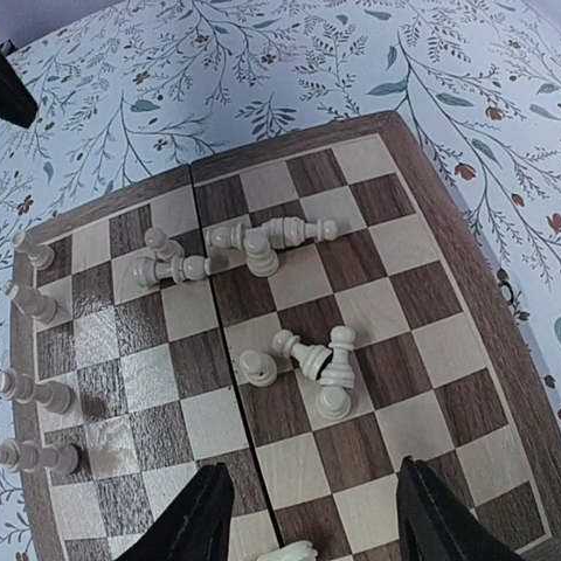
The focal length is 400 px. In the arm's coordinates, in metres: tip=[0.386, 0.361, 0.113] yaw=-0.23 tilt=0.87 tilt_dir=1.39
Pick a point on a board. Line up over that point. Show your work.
Board: pixel (449, 394)
Where the gripper would land: (321, 468)
Error right in the picture ≈ 0.061 m
Error up in the picture ≈ 0.031 m
Picture right, in the arm's axes = (cos(yaw), sin(yaw)) = (cos(-0.23), sin(-0.23)) = (0.974, -0.228)
Picture up, in the arm's axes = (-sin(yaw), cos(yaw)) = (0.228, 0.974)
Move = error right × picture right + error up × picture up = 0.061 × (0.974, -0.228) + 0.031 × (0.228, 0.974) = (0.066, 0.016) m
New position = tip + move = (0.386, 0.361) + (0.066, 0.016) = (0.452, 0.377) m
Length of the move = √(0.066² + 0.016²) = 0.068 m
Lined up already (within 0.02 m)? 0.068 ≥ 0.02, so no
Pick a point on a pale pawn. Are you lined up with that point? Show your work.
Pale pawn: pixel (166, 248)
Where the gripper would land: (321, 468)
Error right in the picture ≈ -0.076 m
Error up in the picture ≈ 0.105 m
Picture right, in the arm's axes = (cos(yaw), sin(yaw)) = (cos(-0.23), sin(-0.23)) = (0.974, -0.228)
Picture up, in the arm's axes = (-sin(yaw), cos(yaw)) = (0.228, 0.974)
Move = error right × picture right + error up × picture up = -0.076 × (0.974, -0.228) + 0.105 × (0.228, 0.974) = (-0.050, 0.120) m
New position = tip + move = (0.386, 0.361) + (-0.050, 0.120) = (0.336, 0.481) m
Length of the move = √((-0.050)² + 0.120²) = 0.130 m
Lined up (within 0.02 m)? 0.130 ≥ 0.02, so no
